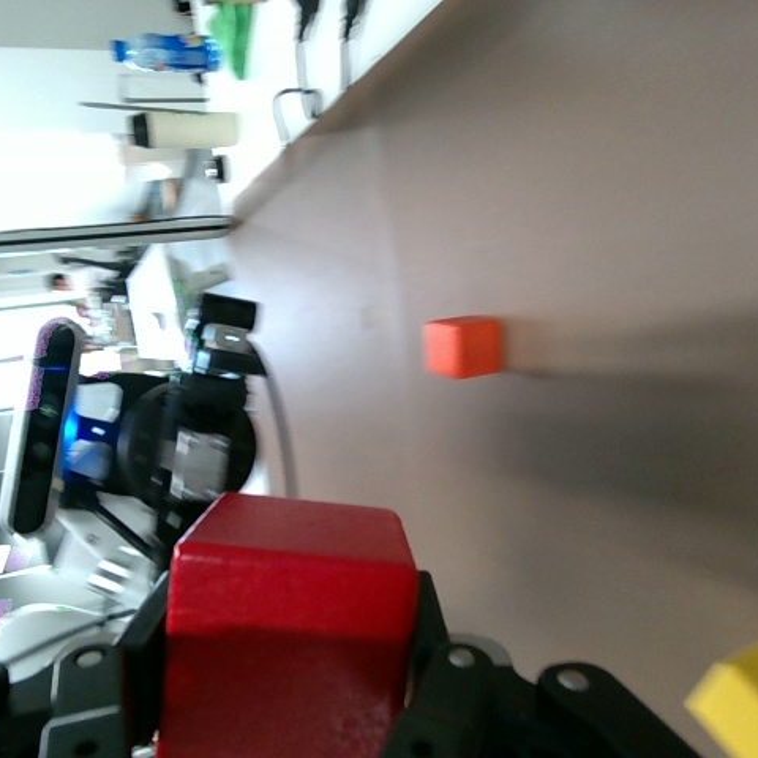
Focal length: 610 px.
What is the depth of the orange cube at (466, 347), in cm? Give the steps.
Real span ~ 7.2 cm
Edge pixels: (425, 347), (502, 347)
Apparent span = 502 - 425 = 77 px
Distance from the camera = focal length * real span / apparent span = 610 * 7.2 / 77 = 57.0 cm
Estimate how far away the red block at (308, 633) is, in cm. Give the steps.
Real span ~ 5.0 cm
Edge pixels: (168, 623), (409, 641)
Apparent span = sqrt((409 - 168)**2 + (641 - 623)**2) = 242 px
Distance from the camera = focal length * real span / apparent span = 610 * 5.0 / 242 = 12.6 cm
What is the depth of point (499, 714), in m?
0.105
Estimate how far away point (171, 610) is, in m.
0.127
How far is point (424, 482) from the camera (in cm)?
72.5
